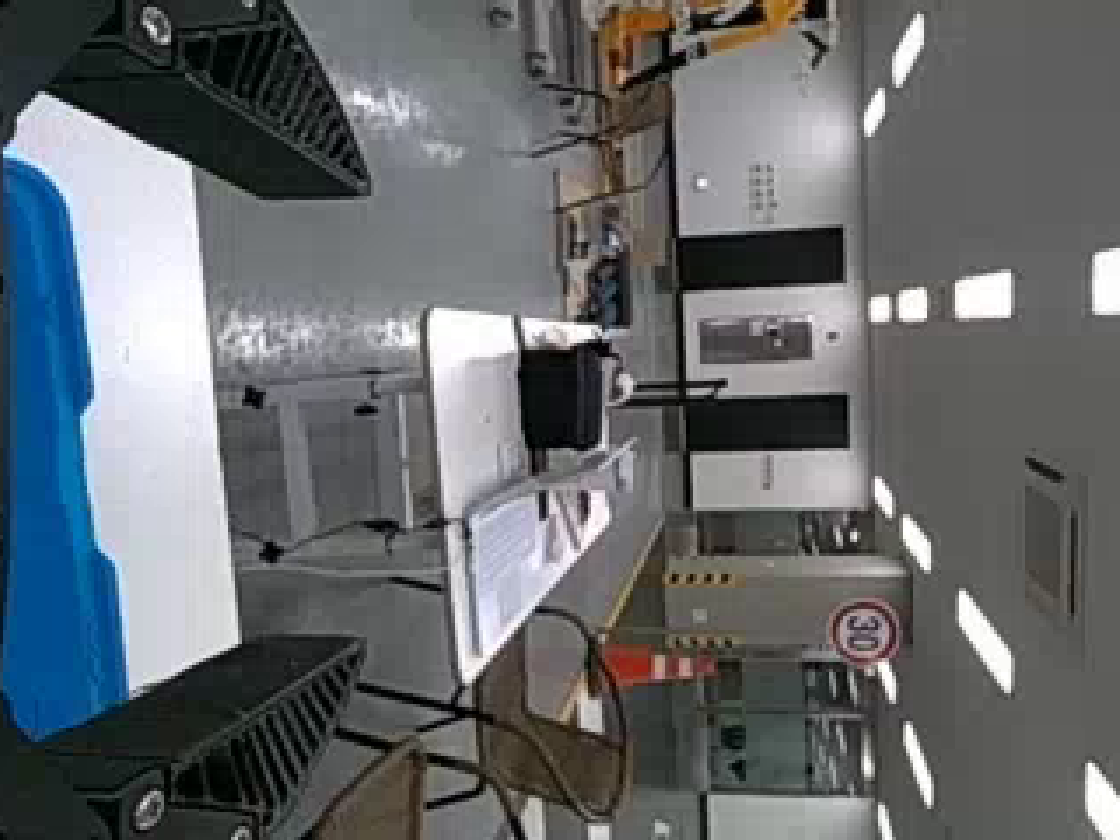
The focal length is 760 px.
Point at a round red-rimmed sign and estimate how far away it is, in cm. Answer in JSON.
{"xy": [866, 631], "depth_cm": 487.6}
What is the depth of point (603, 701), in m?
5.52
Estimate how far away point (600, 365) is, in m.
1.55
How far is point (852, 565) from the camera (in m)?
8.26
